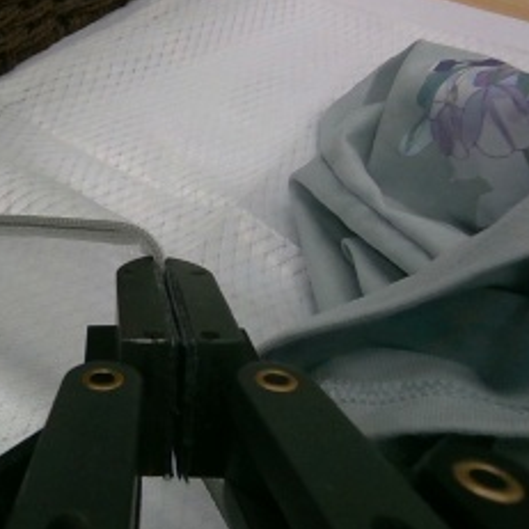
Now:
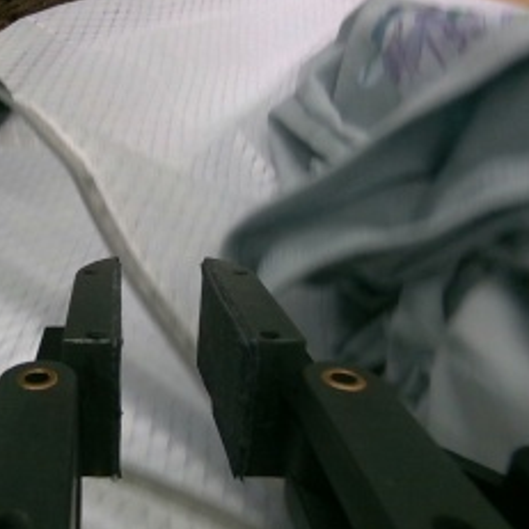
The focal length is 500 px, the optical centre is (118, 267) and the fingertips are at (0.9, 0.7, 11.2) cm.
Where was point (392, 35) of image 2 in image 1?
[445, 100]
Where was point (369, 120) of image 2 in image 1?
[415, 197]
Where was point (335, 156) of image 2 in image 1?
[375, 238]
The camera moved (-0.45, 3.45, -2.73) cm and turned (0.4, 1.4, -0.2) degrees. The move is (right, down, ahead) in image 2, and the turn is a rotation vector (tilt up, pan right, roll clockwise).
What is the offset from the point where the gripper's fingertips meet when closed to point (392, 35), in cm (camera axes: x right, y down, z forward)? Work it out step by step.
Same point in image 1: (445, 100)
Lens distortion: small
With the camera's turn undone = (445, 100) rotated by (-0.4, -1.4, 0.2) degrees = (428, 108)
Parallax in y = 108 − 35 = 73 px
Pixels from centre = 108 − 267 = -159 px
Depth = (focal length × move down − pixels from centre × move ahead) / parallax = (500 × 3.45 − (-159) × (-2.73)) / 73 = (1725 − 434.07) / 73 = 1290.93 / 73 = 17.7 cm
Right of the camera = (x − centre x) × depth / focal length = (392 − 118) × 17.7 / 500 = 9.7 cm
Down from the camera = (y − centre y) × depth / focal length = (35 − 267) × 17.7 / 500 = -8.2 cm
From the fingertips = (right, down, depth) − fingertips = (9.7, -8.2, 17.7) − (0.9, 0.7, 11.2) = (8.8, -8.9, 6.5) cm
Between the fingers? no
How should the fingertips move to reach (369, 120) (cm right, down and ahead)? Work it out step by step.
Same point in image 1: (415, 197)
Lens distortion: small
With the camera's turn undone = (415, 197) rotated by (-0.4, -1.4, 0.2) degrees = (399, 203)
Parallax in y = 203 − 120 = 83 px
Pixels from centre = 203 − 267 = -64 px
Depth = (focal length × move down − pixels from centre × move ahead) / parallax = (500 × 3.45 − (-64) × (-2.73)) / 83 = (1725 − 174.72) / 83 = 1550.28 / 83 = 18.7 cm
Right of the camera ≈ 9.6 cm
Down from the camera ≈ -5.5 cm
From the fingertips = (right, down, depth) − fingertips = (9.6, -5.5, 18.7) − (0.9, 0.7, 11.2) = (8.7, -6.2, 7.5) cm
Between the fingers? no
